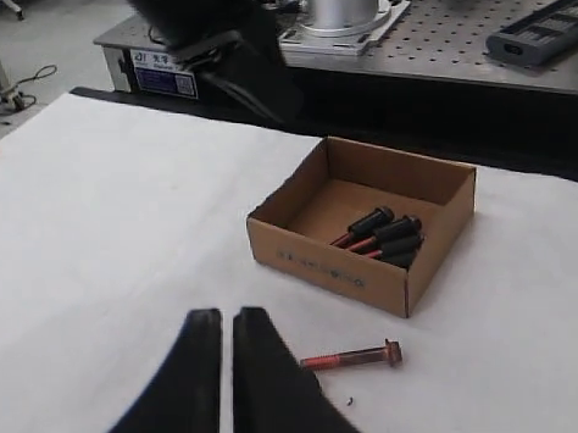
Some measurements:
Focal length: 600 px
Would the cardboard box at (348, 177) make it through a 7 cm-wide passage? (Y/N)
N

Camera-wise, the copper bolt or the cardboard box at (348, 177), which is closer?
The copper bolt

